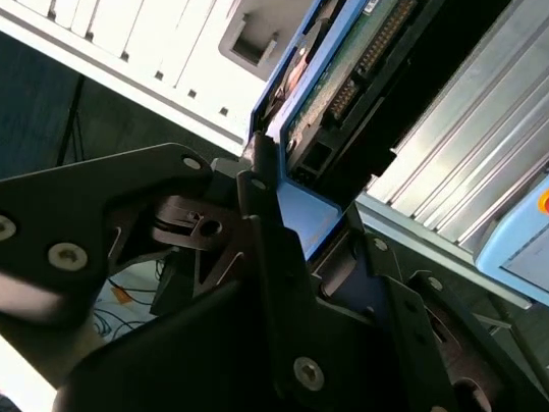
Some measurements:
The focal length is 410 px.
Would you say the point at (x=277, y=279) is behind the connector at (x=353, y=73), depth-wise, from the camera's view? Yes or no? no
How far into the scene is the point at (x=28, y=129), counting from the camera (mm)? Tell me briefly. Somewhere near 1335 mm.
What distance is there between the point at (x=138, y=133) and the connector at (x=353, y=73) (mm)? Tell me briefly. 1307 mm or so.
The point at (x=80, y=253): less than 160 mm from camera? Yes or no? yes
